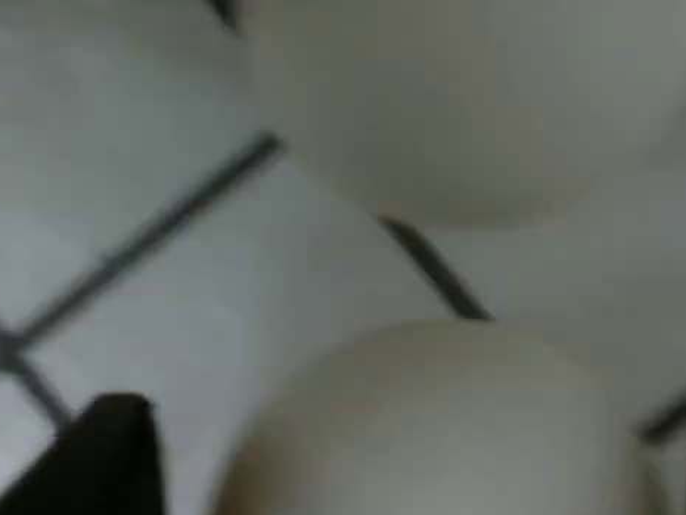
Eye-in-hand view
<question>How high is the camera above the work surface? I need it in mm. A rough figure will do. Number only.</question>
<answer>135</answer>
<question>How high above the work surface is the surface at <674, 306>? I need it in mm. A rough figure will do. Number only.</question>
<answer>0</answer>
